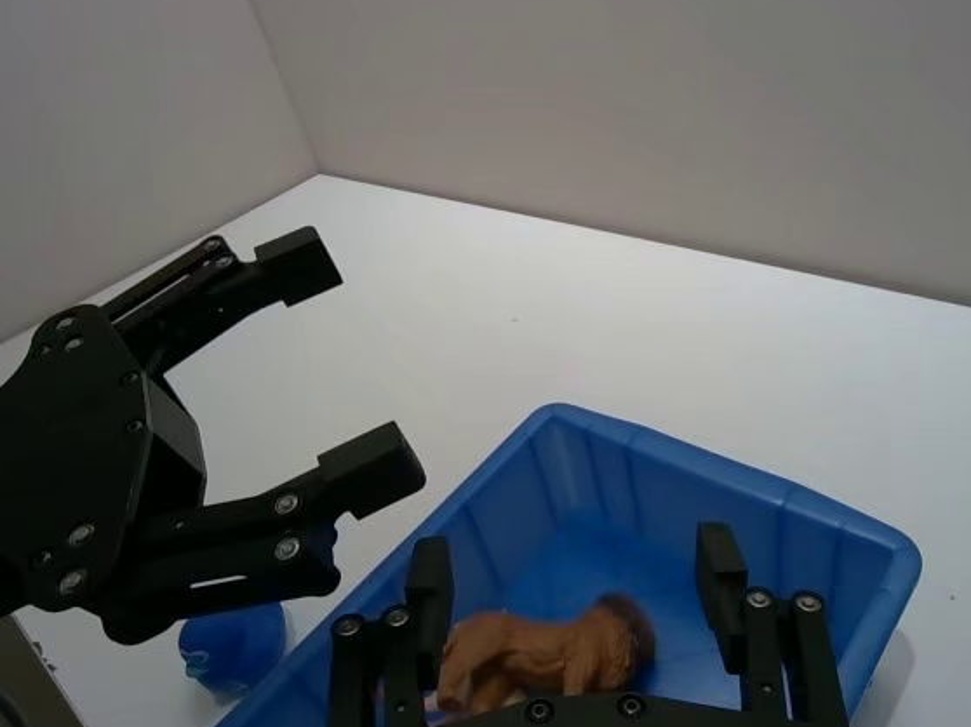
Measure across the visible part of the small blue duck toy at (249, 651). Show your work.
True span ≈ 4.6 cm
Endpoints: (185, 664), (285, 645)
Apparent span = √((285 - 185)² + (664 - 645)²) = 102 px
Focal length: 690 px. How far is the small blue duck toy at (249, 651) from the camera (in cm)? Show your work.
Depth = focal length · true span / apparent span = 690 · 4.6 / 102 = 31.1 cm
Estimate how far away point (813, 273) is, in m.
0.510
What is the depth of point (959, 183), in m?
0.408
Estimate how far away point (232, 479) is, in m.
0.450
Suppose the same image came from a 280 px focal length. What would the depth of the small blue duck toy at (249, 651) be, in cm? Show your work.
Depth = focal length · true span / apparent span = 280 · 4.6 / 102 = 12.6 cm
